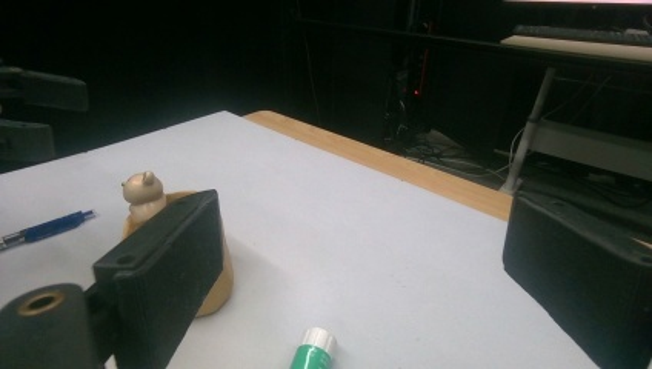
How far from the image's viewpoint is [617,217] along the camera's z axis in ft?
4.769

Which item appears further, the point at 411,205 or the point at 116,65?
the point at 116,65

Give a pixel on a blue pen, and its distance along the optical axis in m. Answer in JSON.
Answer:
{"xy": [46, 228], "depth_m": 0.337}

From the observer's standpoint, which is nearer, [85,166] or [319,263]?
[319,263]

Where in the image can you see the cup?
[219, 288]

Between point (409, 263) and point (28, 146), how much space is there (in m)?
0.305

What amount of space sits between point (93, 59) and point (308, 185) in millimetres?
808

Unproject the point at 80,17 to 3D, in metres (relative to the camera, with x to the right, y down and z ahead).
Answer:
(-0.616, -0.419, 0.832)

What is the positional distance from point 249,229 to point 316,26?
3.877 feet

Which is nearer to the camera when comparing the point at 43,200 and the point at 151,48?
the point at 43,200

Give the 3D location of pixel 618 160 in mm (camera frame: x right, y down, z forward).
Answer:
(1190, -97, 1350)

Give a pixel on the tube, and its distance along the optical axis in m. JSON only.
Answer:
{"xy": [312, 351], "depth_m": 0.217}

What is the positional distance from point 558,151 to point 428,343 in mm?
1563

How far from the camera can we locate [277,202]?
40.3cm

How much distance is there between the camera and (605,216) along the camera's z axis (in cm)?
145.9

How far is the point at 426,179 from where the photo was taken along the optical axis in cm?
49.4

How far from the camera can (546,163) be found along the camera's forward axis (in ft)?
5.897

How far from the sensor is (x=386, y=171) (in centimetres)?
51.2

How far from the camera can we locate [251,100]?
1375 millimetres

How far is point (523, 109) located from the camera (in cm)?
157.1
